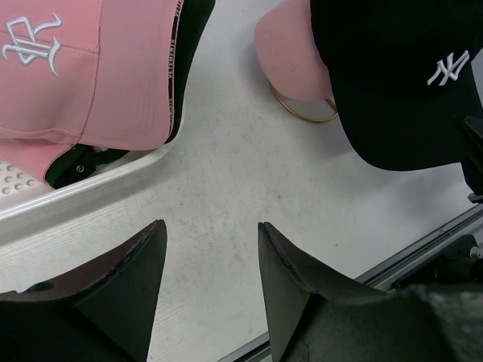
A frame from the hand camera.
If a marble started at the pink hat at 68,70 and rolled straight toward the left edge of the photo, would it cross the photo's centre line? No.
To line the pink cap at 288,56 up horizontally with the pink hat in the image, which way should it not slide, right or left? Right.
